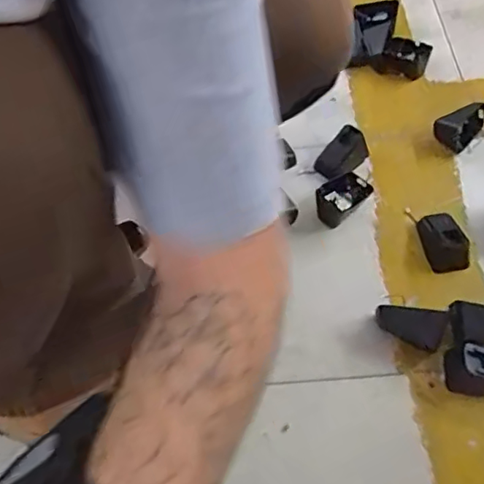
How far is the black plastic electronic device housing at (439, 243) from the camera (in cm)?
62.7
